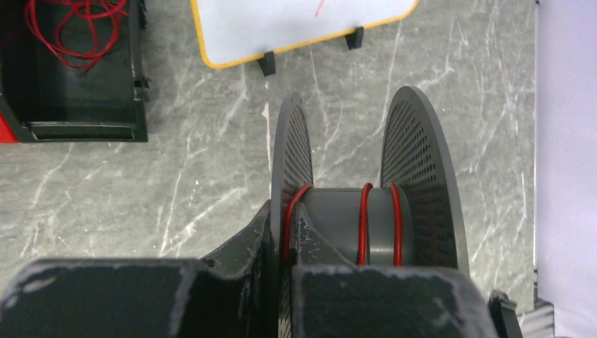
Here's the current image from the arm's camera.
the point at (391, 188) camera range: 16 cm
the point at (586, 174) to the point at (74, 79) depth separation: 27 cm
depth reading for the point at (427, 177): 13 cm
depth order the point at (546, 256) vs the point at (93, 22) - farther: the point at (546, 256)
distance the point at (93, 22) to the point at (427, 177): 41 cm
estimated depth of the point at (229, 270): 7 cm
